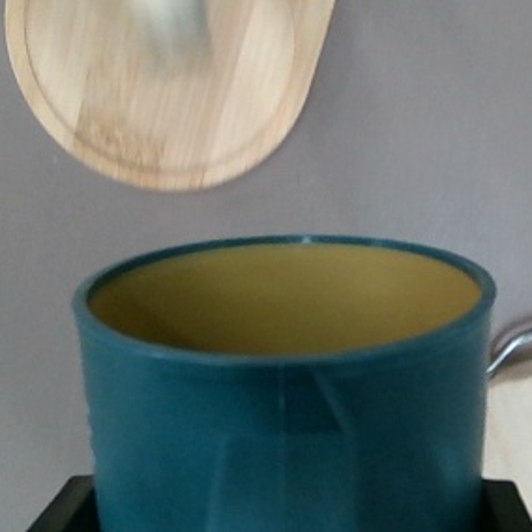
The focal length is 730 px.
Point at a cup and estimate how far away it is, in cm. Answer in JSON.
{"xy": [287, 386], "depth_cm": 10.0}
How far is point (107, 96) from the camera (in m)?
0.33
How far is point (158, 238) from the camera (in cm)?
37.0
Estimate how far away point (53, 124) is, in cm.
33.4
